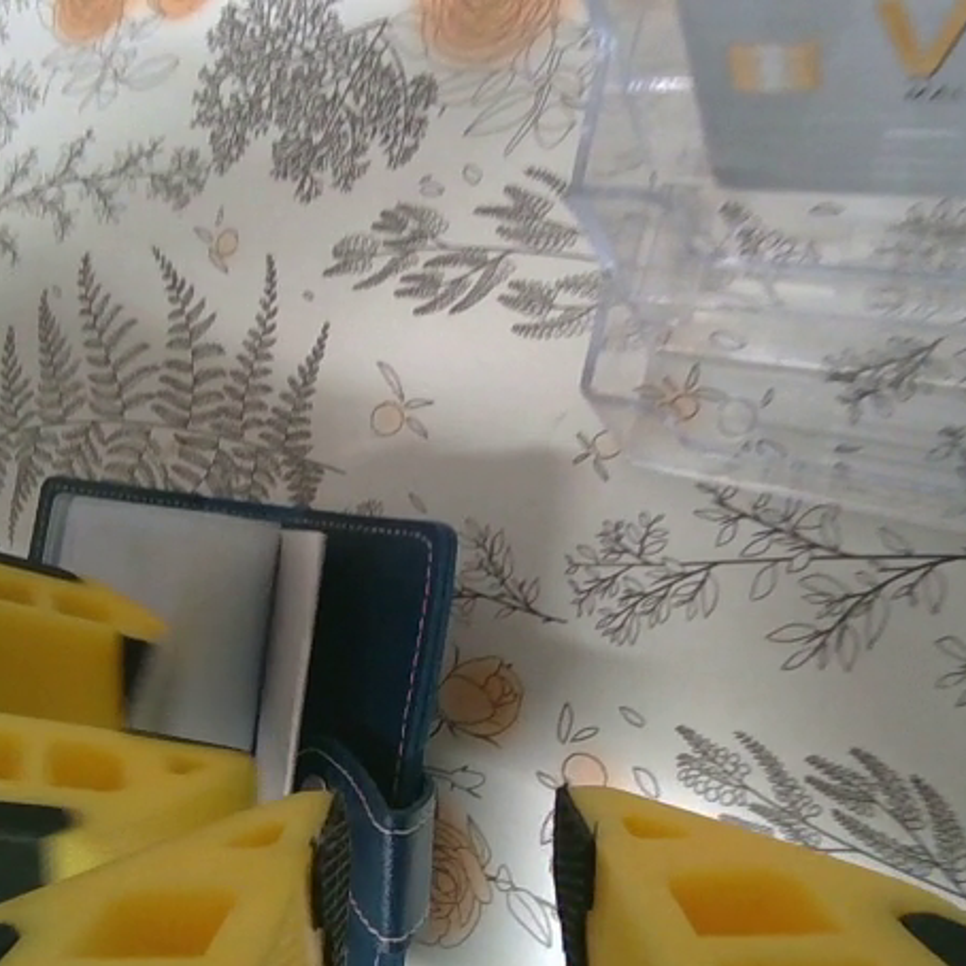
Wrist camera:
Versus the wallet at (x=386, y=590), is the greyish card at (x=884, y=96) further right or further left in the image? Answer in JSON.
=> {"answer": "right"}
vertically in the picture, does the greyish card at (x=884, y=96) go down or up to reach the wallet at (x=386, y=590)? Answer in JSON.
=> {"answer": "down"}
